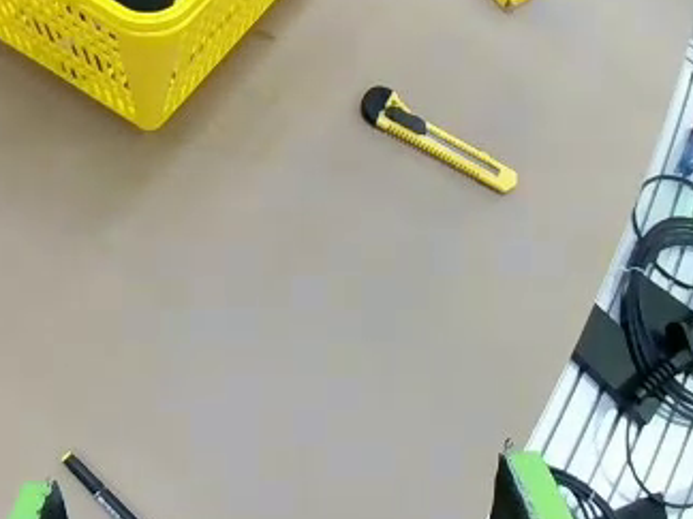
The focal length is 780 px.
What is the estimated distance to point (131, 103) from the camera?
0.55 metres

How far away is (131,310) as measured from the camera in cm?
54.0

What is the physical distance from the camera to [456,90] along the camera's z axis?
67.3 centimetres

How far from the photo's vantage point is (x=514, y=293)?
24.12 inches

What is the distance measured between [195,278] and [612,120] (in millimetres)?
419

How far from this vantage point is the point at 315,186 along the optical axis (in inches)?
23.93

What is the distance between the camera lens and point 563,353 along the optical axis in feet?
1.98

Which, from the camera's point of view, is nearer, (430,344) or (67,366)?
(67,366)

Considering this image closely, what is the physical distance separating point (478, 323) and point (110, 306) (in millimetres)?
278

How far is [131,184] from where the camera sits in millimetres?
574

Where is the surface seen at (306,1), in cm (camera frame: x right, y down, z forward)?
(-3.1, -23.4, 67.6)

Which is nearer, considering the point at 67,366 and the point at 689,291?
the point at 67,366

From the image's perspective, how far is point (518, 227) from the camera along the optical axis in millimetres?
635

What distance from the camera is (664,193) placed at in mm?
873

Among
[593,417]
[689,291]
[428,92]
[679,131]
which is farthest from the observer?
[679,131]

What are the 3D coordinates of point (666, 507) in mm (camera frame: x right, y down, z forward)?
(338, 252, 732)

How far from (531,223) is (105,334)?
355mm

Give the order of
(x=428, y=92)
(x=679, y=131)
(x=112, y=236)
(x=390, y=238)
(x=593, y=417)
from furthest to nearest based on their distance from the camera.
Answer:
(x=679, y=131), (x=593, y=417), (x=428, y=92), (x=390, y=238), (x=112, y=236)

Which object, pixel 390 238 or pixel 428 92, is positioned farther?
pixel 428 92

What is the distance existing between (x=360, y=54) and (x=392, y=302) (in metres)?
0.23

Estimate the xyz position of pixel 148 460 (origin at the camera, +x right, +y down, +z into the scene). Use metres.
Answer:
(-0.132, 0.138, 0.505)

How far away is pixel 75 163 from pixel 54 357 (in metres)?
0.16

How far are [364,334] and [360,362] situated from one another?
0.070ft
